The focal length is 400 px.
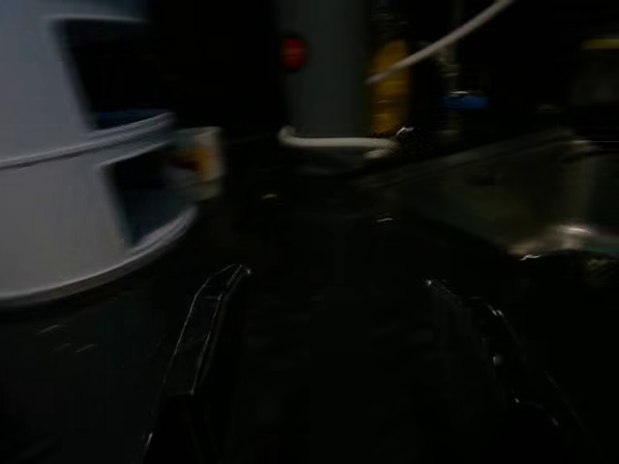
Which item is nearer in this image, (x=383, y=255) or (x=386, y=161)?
(x=383, y=255)

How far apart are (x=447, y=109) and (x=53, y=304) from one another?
587mm

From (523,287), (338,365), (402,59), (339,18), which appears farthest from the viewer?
(402,59)

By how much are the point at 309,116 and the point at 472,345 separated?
0.454 metres

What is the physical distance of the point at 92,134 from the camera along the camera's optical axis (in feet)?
1.014

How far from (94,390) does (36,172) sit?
0.555 feet

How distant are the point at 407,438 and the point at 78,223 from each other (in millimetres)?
284

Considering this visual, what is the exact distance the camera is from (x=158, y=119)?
37.2 centimetres

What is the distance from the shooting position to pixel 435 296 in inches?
4.18

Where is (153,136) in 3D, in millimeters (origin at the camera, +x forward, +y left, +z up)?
(368, 149, 86)

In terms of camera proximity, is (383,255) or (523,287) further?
(383,255)

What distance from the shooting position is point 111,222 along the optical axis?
0.332 meters

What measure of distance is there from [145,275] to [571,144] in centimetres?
69.0

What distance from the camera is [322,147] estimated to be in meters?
0.492

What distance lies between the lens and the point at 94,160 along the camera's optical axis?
1.025 feet

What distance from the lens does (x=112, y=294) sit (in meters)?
0.314

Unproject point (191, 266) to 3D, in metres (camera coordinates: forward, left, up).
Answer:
(0.339, 0.105, -0.032)

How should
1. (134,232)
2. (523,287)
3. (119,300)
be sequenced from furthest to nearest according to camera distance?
1. (134,232)
2. (119,300)
3. (523,287)

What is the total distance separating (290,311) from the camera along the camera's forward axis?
0.847 feet

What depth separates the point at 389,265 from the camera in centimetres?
29.7

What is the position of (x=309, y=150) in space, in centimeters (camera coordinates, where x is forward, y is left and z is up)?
(49.8, 0.6, 9.9)

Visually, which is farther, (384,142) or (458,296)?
(384,142)

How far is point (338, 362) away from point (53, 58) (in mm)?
283
